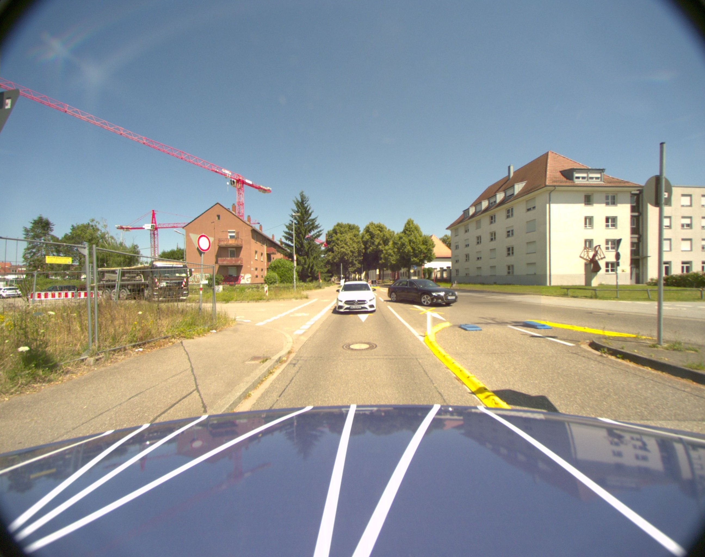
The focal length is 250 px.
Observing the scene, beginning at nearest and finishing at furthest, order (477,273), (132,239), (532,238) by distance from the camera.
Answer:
(532,238), (477,273), (132,239)

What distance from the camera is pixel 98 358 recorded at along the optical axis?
4.23m

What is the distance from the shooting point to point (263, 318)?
36.8 feet

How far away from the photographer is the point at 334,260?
198ft

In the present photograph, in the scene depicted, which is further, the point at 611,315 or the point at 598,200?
the point at 598,200

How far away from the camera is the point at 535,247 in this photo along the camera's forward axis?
30.9 metres

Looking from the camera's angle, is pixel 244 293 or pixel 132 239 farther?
pixel 132 239

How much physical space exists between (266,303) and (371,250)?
49.5 meters

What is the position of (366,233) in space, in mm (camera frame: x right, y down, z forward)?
(3439, -13276, 68637)

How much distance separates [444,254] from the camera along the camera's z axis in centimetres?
6935

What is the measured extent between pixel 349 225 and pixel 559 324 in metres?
69.1

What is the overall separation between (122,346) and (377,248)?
62.9 metres

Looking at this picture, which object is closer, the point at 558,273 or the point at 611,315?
the point at 611,315

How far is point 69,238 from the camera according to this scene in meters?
61.8

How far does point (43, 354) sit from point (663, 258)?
1957 inches

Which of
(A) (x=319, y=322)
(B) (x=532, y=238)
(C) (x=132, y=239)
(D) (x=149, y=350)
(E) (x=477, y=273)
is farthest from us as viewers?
(C) (x=132, y=239)

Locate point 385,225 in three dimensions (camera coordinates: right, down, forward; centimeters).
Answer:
(894, -1577, 6975)

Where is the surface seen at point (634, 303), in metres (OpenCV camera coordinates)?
(14.88, 1.20, 13.14)

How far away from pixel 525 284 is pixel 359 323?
29952 millimetres

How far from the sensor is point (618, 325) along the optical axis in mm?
7973

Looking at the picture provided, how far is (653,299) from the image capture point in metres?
14.2

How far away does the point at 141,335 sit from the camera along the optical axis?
517 cm

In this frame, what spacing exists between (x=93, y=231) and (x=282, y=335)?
56935 mm
